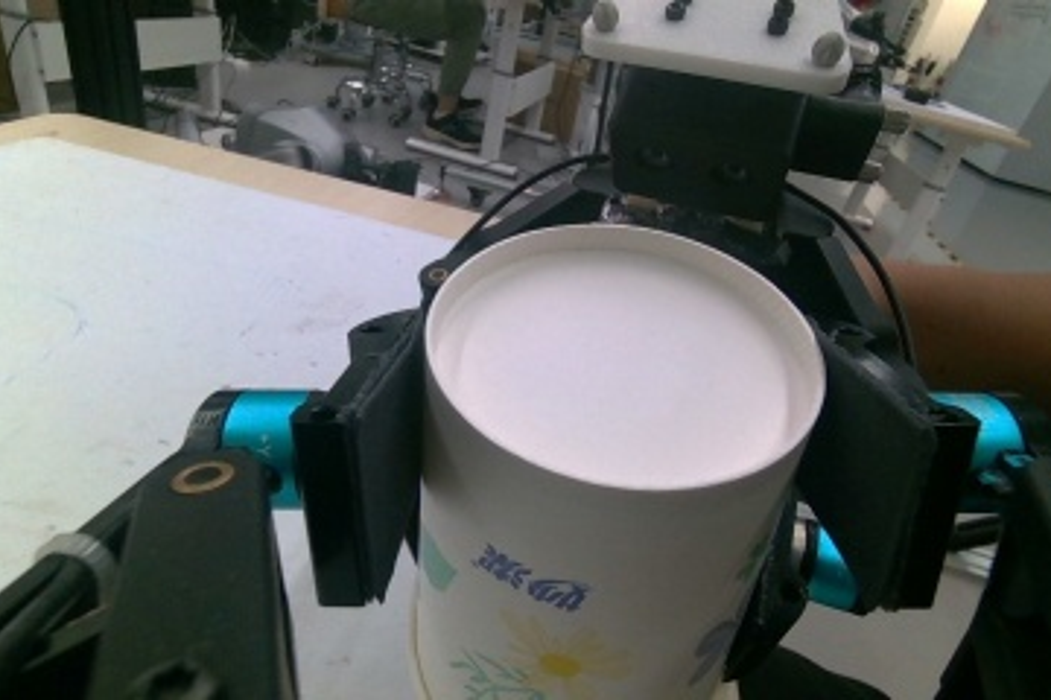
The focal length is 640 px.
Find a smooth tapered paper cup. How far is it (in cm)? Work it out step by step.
Location: (626, 377)
Opposite edges: (424, 458), (789, 473)
Size in pixels = √((789 - 424)² + (473 - 458)²) = 365 px
Real size ≈ 4.3 cm
Depth = focal length · real size / size in pixels = 640 · 4.3 / 365 = 7.5 cm
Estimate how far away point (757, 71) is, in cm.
12.3
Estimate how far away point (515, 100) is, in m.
2.65
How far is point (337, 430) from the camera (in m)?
0.07
